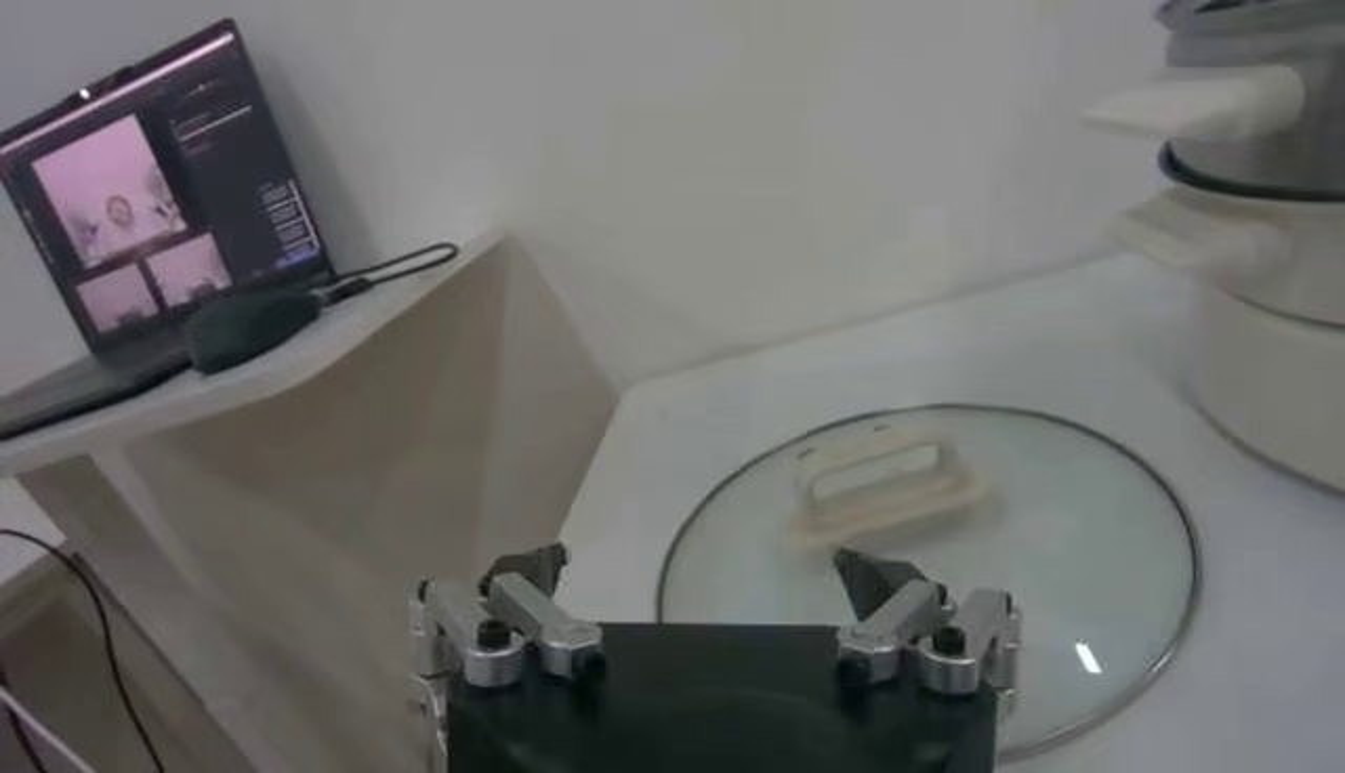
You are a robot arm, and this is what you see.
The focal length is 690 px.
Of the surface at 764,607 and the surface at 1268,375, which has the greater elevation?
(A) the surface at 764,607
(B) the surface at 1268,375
B
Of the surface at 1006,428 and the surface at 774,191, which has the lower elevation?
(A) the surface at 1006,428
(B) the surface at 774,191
A
